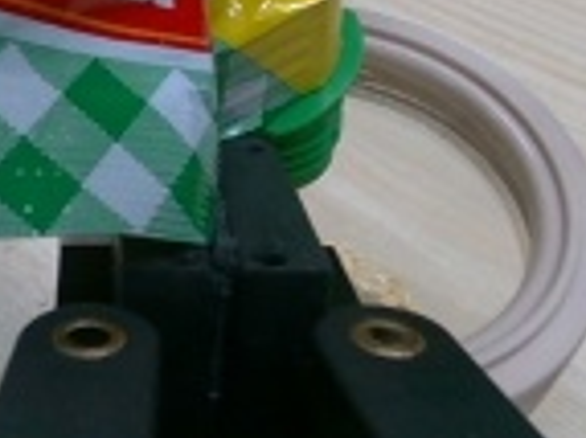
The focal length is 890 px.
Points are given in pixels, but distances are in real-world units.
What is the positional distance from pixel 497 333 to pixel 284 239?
46mm

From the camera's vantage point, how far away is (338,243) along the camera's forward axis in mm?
245

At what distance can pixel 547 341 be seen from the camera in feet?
0.40

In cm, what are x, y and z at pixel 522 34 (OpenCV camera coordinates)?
(7.4, -6.2, 31.1)

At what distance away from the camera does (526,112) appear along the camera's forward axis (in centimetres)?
14.8

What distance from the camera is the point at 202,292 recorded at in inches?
3.21

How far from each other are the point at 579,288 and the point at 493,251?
0.12 m

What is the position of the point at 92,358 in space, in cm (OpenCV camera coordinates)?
(-1.6, 1.1, 7.1)

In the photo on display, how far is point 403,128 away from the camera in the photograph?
0.28 m

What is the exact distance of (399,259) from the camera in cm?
24.5

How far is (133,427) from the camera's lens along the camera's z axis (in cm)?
6.4

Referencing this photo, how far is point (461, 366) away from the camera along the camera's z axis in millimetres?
77

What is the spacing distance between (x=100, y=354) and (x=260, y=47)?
0.128 feet

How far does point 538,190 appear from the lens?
14.0 centimetres

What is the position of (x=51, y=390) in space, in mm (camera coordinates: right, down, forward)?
(-18, 13, 66)
